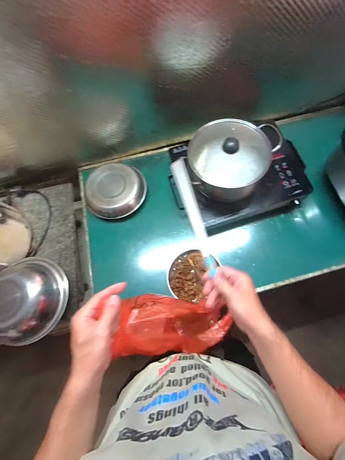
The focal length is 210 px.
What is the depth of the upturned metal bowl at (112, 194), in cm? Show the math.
Opposite edges: (84, 191), (147, 191)
Actual span ≈ 20.9 cm
Apparent span = 147 − 84 = 63 px
Depth = focal length × actual span / apparent span = 210 × 20.9 / 63 = 69.7 cm
